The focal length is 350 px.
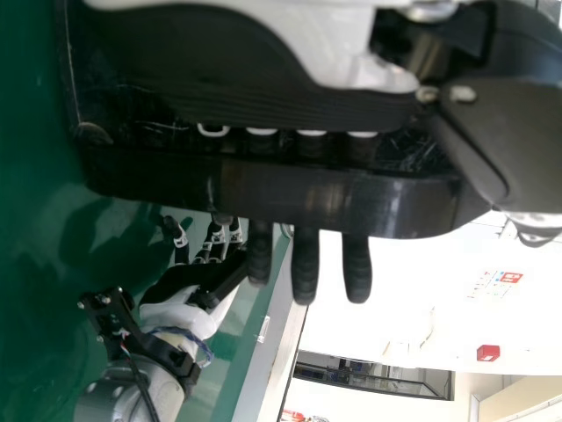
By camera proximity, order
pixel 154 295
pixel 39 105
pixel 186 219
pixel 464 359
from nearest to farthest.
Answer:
1. pixel 39 105
2. pixel 154 295
3. pixel 186 219
4. pixel 464 359

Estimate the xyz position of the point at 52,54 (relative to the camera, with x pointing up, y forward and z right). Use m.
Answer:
(0.088, 0.166, -0.140)

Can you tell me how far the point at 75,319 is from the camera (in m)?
0.223

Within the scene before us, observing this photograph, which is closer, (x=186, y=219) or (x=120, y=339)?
(x=120, y=339)

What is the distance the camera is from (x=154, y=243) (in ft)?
1.016

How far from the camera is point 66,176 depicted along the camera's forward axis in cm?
19.9

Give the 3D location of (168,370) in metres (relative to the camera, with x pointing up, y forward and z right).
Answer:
(-0.101, 0.184, -0.071)

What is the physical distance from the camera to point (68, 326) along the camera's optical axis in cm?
21.7

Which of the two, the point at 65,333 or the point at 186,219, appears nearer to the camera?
the point at 65,333

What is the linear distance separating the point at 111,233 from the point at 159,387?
0.436ft

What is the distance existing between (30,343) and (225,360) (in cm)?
34.9

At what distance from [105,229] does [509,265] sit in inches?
32.59

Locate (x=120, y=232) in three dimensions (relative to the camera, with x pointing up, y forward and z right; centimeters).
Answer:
(-2.5, 26.2, -13.6)

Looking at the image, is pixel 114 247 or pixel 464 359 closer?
pixel 114 247

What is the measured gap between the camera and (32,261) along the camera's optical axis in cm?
18.2

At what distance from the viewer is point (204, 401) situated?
0.438 m

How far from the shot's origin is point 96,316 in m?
0.183

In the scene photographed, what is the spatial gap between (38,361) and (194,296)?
0.421ft

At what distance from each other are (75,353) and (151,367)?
0.337 feet

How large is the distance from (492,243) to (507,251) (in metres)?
0.047

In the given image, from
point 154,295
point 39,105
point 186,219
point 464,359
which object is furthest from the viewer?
point 464,359

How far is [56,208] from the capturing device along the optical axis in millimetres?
195

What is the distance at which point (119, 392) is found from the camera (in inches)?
6.14
